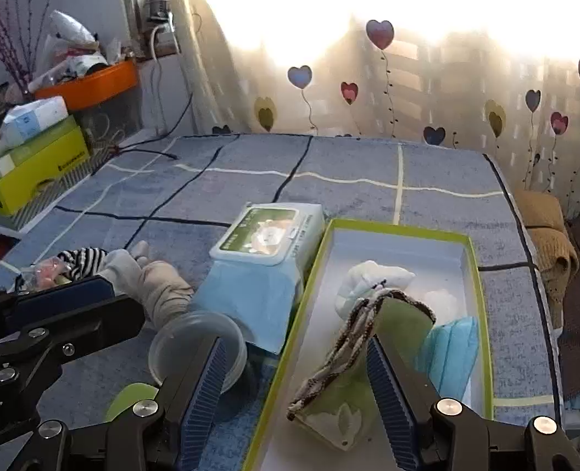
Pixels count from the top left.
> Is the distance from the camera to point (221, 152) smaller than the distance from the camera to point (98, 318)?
no
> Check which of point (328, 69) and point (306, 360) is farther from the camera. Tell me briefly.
Point (328, 69) is further.
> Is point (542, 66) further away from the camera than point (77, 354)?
yes
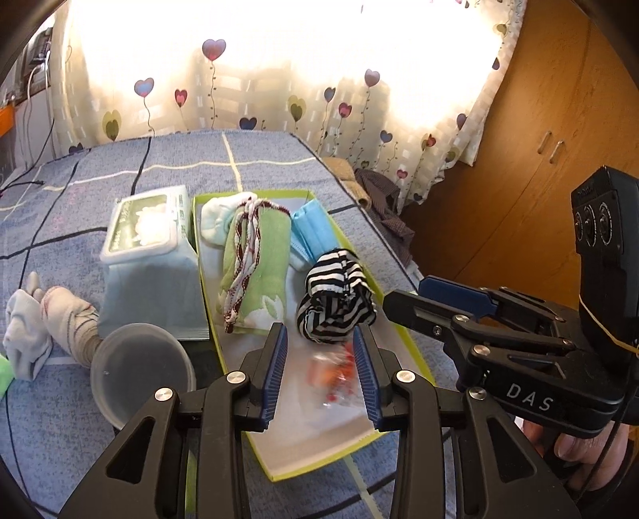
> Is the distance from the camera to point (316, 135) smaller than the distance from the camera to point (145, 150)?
no
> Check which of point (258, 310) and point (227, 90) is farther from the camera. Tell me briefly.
Point (227, 90) is further.
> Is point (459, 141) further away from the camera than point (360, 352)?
yes
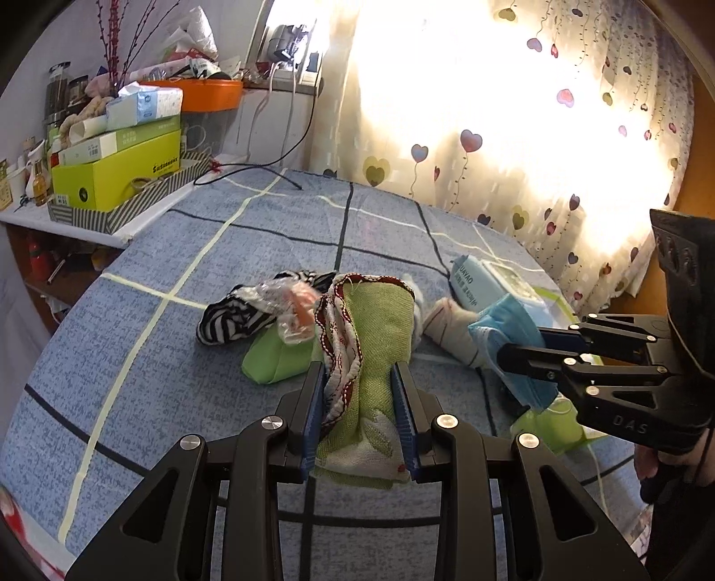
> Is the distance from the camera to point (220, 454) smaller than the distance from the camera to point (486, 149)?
yes
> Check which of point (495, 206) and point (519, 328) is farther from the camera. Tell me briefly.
Point (495, 206) is further.
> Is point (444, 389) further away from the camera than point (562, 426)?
yes
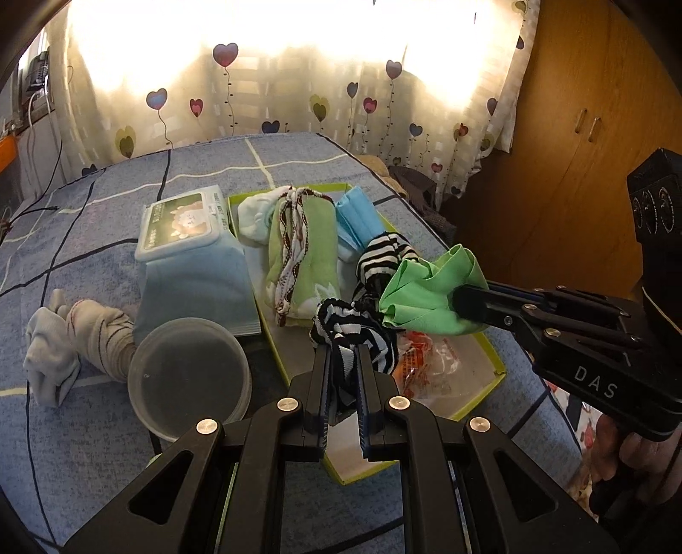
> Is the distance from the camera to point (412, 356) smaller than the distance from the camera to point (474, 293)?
no
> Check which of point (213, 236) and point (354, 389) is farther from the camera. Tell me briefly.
Point (213, 236) is further.
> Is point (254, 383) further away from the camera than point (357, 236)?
no
